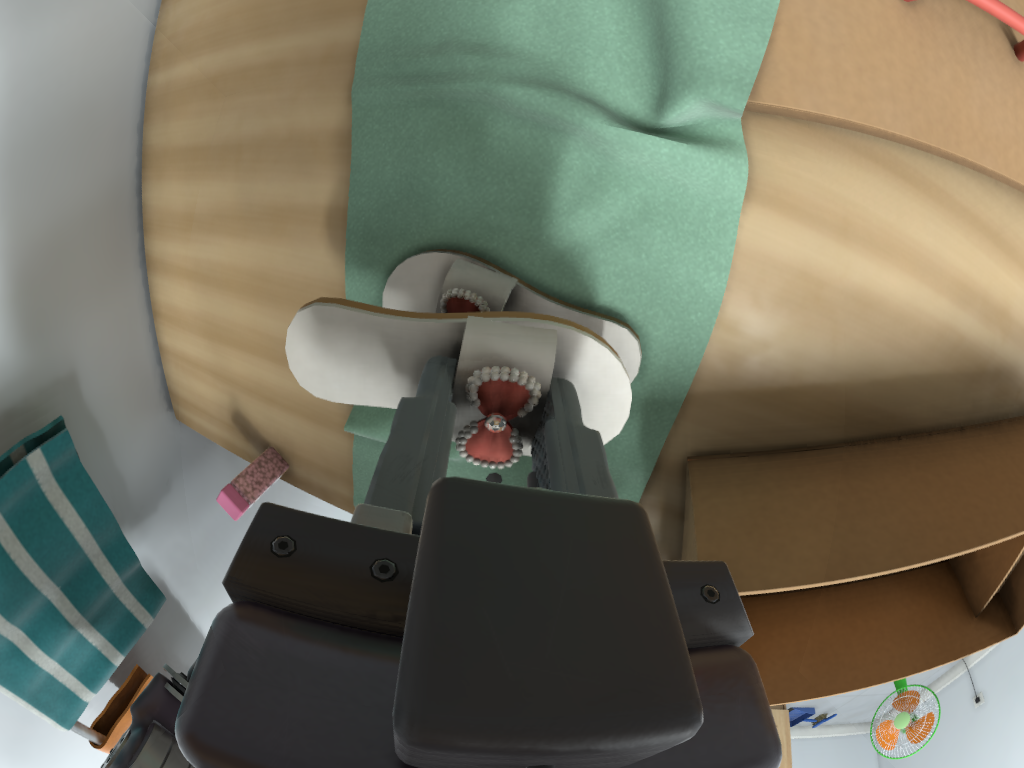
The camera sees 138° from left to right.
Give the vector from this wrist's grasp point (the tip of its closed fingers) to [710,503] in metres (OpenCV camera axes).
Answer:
(0.107, 0.055, 0.037)

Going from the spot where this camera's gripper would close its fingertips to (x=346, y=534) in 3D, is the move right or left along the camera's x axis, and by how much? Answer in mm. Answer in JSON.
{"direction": "left", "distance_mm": 22}

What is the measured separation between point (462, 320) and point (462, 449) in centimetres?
4.6

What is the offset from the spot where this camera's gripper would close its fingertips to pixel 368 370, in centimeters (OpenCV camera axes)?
(-5.0, -1.1, 0.1)

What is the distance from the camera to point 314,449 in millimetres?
320

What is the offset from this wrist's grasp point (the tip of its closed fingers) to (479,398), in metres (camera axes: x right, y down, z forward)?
(-0.005, -0.001, -0.020)

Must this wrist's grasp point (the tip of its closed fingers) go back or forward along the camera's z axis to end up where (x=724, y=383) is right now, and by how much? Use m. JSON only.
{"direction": "forward", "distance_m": 0.051}

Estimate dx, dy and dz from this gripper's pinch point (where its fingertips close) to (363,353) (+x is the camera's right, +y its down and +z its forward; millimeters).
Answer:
(-51, -17, -3)

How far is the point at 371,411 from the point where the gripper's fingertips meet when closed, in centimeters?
14.3

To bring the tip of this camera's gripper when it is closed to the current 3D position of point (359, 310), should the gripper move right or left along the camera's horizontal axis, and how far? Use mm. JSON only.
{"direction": "left", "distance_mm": 50}

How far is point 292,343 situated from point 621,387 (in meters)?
0.132

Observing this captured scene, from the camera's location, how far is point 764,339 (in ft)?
0.630

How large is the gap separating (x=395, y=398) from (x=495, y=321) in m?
0.052

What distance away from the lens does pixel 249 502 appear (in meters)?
0.292

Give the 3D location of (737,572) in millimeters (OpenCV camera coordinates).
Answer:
(97, 81, 152)

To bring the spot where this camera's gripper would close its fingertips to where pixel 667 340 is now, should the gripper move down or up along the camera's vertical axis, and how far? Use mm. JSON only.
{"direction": "up", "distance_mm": 28}

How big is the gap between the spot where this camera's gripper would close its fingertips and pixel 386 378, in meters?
0.044

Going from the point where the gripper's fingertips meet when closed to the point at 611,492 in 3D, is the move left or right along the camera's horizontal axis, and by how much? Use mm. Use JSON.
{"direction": "right", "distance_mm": 32}

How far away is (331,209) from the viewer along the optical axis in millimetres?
222

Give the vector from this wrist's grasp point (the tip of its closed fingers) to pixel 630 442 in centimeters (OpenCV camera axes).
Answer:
(7.5, 2.8, 8.1)
